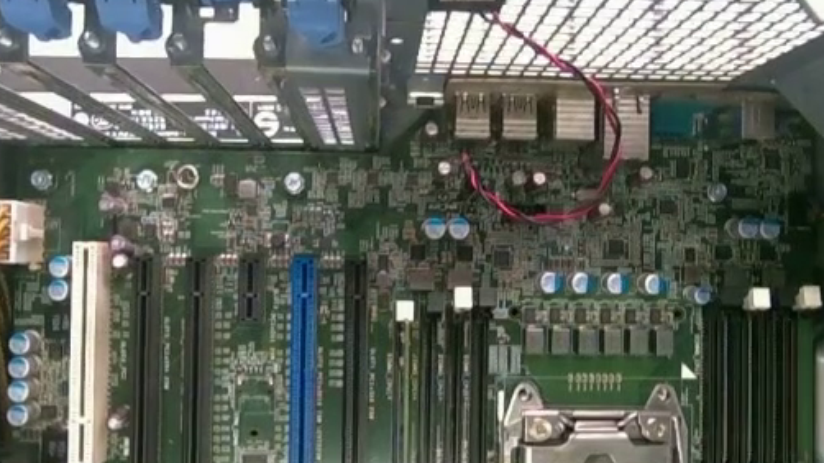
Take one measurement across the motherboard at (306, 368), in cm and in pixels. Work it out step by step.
Real span ≈ 31.2 cm
Edges: (24, 386), (805, 337)
Apparent span = sqrt((805 - 24)^2 + (386 - 337)^2) = 783 px
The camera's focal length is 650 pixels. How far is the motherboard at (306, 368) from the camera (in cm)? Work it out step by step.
Distance from the camera = focal length * real span / apparent span = 650 * 31.2 / 783 = 25.9 cm
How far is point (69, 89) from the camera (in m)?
0.176
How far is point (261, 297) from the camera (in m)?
0.252
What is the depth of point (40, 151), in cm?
25.7
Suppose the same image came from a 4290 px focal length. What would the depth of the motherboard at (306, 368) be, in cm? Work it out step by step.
Distance from the camera = focal length * real span / apparent span = 4290 * 31.2 / 783 = 170.9 cm
